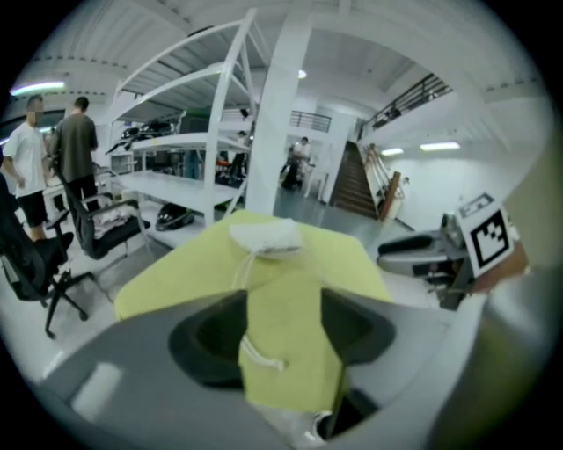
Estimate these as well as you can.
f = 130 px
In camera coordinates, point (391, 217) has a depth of 3.574 m.
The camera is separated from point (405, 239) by 0.175 m.
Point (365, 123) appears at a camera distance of 4.802 m.
